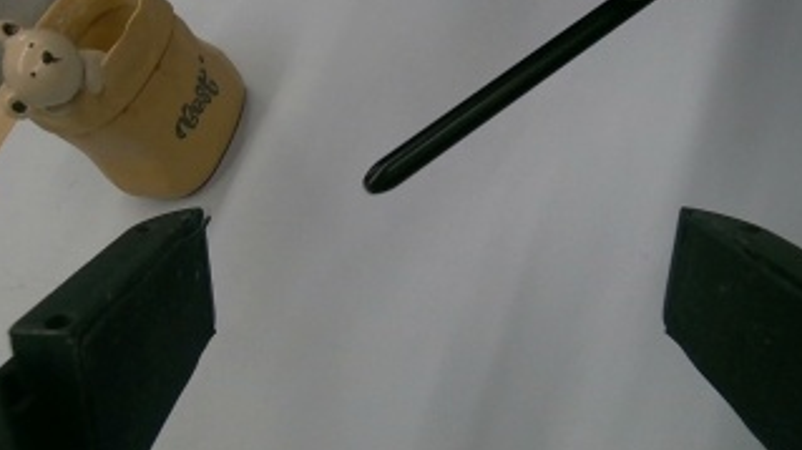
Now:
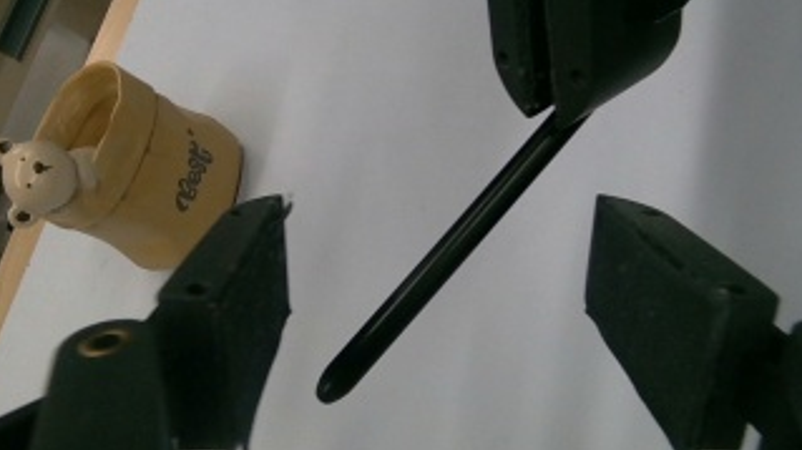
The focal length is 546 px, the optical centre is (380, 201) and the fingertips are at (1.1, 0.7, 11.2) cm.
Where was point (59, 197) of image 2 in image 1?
[61, 94]
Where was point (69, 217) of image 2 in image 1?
[64, 118]
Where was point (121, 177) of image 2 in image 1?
[127, 88]
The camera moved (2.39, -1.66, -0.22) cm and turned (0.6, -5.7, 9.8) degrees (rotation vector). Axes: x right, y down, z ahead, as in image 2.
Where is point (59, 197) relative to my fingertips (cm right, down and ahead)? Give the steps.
In image 1: (61, 94)
Lens distortion: small
Corrected for the turn = (61, 94) rotated by (-0.6, 5.7, -9.8) degrees = (118, 154)
Parallax in x = 118 - 59 = 59 px
Pixels from centre = 118 - 380 = -262 px
Depth = (focal length * move right - pixels from centre * move ahead) / parallax = (546 * 2.39 - (-262) * (-0.22)) / 59 = (1304.94 - 57.64) / 59 = 1247.3 / 59 = 21.1 cm
Right of the camera ≈ -12.6 cm
Down from the camera ≈ -0.2 cm
From the fingertips = (right, down, depth) - fingertips = (-12.6, -0.2, 21.1) - (1.1, 0.7, 11.2) = (-13.7, -0.9, 9.9) cm
Between the fingers? no
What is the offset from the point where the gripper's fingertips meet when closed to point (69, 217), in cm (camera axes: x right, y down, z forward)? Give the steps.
In image 1: (64, 118)
Lens distortion: small
Corrected for the turn = (64, 118) rotated by (-0.6, 5.7, -9.8) degrees = (124, 176)
Parallax in x = 124 - 69 = 55 px
Pixels from centre = 124 - 380 = -256 px
Depth = (focal length * move right - pixels from centre * move ahead) / parallax = (546 * 2.39 - (-256) * (-0.22)) / 55 = (1304.94 - 56.32) / 55 = 1248.62 / 55 = 22.7 cm
Right of the camera = (x - centre x) * depth / focal length = (69 - 380) * 22.7 / 546 = -12.9 cm
Down from the camera = (y - centre y) * depth / focal length = (217 - 201) * 22.7 / 546 = 0.7 cm
From the fingertips = (right, down, depth) - fingertips = (-12.9, 0.7, 22.7) - (1.1, 0.7, 11.2) = (-14.0, 0.0, 11.5) cm
Between the fingers? no
